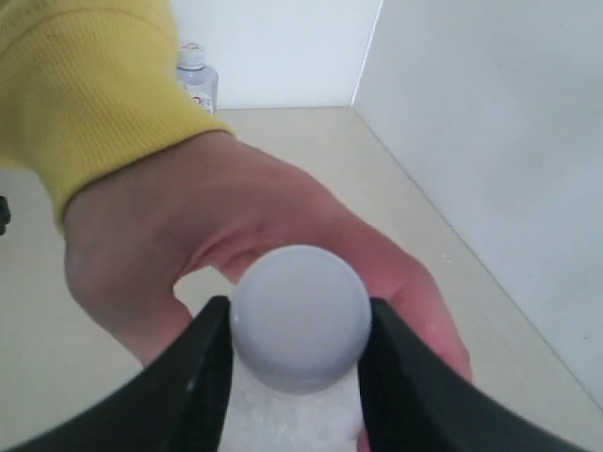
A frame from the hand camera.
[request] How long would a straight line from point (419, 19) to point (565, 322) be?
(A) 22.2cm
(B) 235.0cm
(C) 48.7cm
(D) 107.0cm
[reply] C
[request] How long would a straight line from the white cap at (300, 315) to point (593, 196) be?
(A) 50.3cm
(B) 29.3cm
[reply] A
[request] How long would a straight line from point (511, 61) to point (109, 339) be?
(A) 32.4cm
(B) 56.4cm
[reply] B
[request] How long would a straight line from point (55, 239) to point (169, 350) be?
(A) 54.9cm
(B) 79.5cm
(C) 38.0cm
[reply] A
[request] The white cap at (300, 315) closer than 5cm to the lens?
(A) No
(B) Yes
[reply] A
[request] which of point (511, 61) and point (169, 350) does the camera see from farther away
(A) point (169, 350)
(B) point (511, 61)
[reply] B
